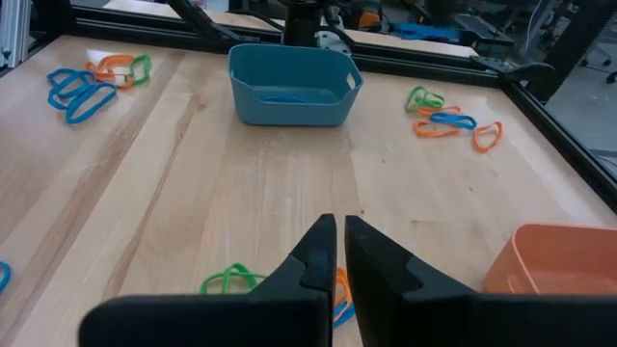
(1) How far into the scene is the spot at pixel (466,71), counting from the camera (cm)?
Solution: 53.8
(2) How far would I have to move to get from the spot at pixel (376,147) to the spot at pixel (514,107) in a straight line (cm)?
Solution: 29.5
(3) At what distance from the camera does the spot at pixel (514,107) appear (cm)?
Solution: 50.4
